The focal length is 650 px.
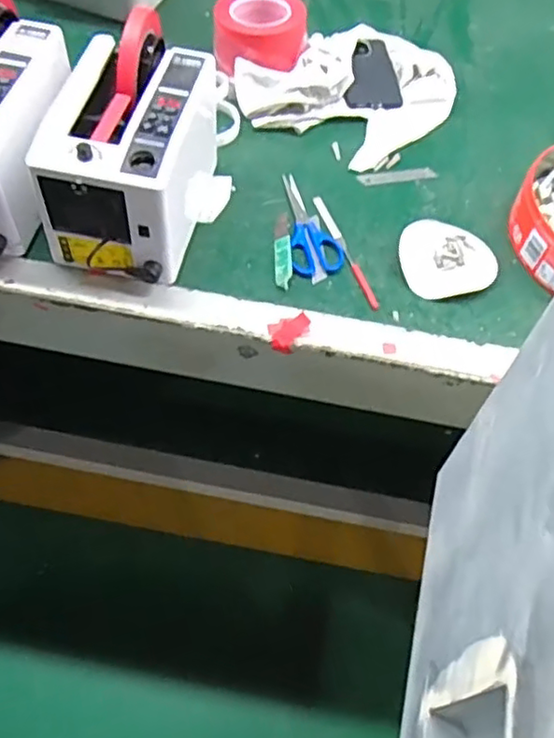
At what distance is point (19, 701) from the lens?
116.6cm

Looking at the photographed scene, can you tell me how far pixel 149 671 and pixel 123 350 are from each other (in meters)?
0.730

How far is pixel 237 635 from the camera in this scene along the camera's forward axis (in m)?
1.181

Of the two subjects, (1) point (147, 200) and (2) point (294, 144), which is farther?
(2) point (294, 144)

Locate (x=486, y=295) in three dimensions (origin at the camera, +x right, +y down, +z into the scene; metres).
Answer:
(0.235, -0.082, 0.723)

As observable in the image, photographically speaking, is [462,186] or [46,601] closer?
[462,186]

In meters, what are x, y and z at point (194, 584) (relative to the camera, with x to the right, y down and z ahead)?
(-0.155, 0.405, 1.219)

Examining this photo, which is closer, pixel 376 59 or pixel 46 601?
pixel 376 59

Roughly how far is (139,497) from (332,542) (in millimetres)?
384

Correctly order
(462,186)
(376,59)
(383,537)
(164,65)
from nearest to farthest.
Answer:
1. (164,65)
2. (462,186)
3. (376,59)
4. (383,537)

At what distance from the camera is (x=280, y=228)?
742mm

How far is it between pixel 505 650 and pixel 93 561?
1085mm

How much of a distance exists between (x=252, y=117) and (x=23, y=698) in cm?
106.4

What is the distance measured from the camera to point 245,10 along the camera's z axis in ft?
2.791

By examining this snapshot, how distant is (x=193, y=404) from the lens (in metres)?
1.371

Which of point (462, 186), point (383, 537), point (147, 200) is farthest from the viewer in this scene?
point (383, 537)

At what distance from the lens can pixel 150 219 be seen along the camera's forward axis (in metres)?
0.616

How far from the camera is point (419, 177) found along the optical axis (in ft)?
2.670

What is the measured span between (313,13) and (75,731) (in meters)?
1.263

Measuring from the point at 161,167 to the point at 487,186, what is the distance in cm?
43.2

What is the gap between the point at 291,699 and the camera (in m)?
1.137

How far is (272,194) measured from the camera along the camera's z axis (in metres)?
0.781

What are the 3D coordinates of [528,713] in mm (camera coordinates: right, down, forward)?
(105, 144, 269)
